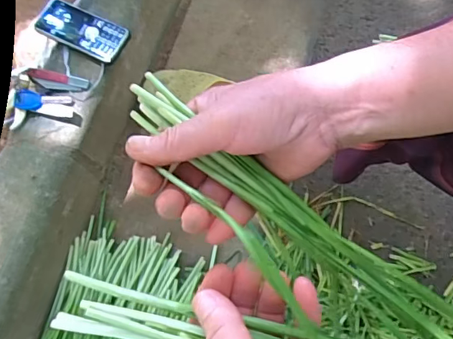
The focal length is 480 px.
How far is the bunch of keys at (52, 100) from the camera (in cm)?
61.6
